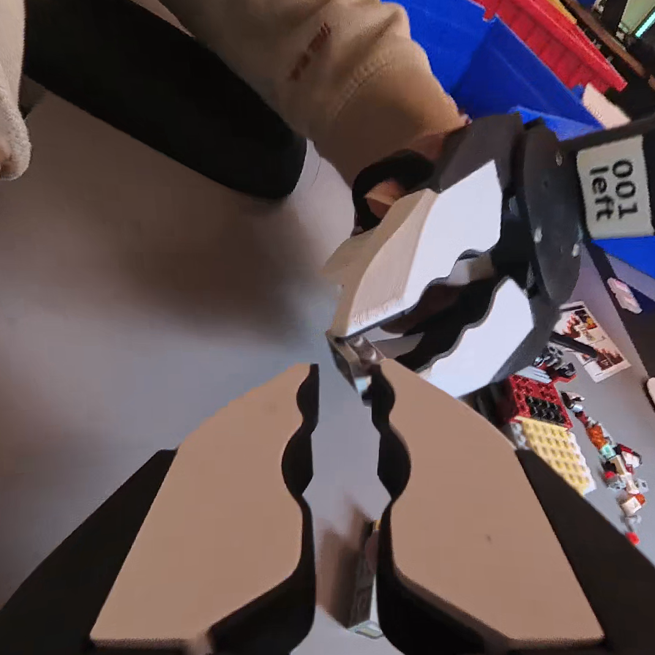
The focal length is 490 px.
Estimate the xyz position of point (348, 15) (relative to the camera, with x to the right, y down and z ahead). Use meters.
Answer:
(0.013, -0.155, 0.279)

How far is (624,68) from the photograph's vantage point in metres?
3.172

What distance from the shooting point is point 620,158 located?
0.207 meters

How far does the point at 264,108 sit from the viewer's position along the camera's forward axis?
0.377 metres

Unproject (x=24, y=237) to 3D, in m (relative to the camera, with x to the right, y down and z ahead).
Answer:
(-0.131, -0.036, 0.229)

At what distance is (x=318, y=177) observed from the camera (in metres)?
0.402

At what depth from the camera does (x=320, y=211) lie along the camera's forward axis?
1.215 ft

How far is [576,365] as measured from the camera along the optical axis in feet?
1.398

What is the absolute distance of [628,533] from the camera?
30.7 centimetres

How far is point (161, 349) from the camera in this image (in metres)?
0.225

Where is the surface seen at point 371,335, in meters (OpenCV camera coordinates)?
(0.027, 0.008, 0.285)

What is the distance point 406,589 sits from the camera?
0.064 m
